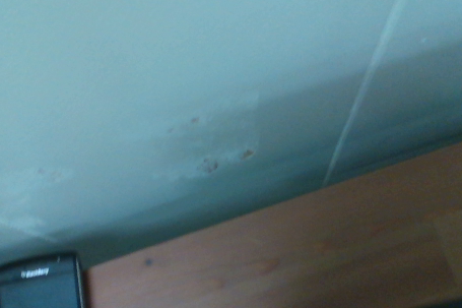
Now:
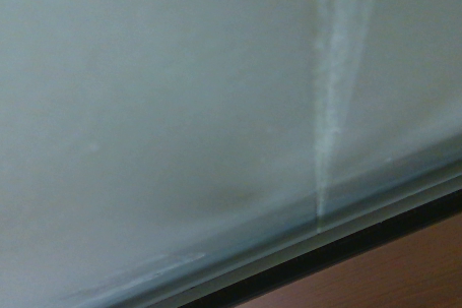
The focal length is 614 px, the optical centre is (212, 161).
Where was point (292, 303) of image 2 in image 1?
[315, 207]
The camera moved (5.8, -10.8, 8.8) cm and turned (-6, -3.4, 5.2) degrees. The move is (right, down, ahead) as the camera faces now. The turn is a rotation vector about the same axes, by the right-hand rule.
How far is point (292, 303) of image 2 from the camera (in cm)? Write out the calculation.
Same point in image 1: (315, 207)
Lens distortion: small
Corrected for the turn = (315, 207) rotated by (6, 3.4, -5.2) degrees = (354, 132)
Shift in y = 132 - 303 = -171 px
Pixels from centre = 132 - 161 = -29 px
Depth = (focal length * move down - pixels from centre * move ahead) / shift = (614 * (-10.8) - (-29) * 8.8) / (-171) = (-6631.2 - (-255.2)) / (-171) = -6376 / (-171) = 37.3 cm
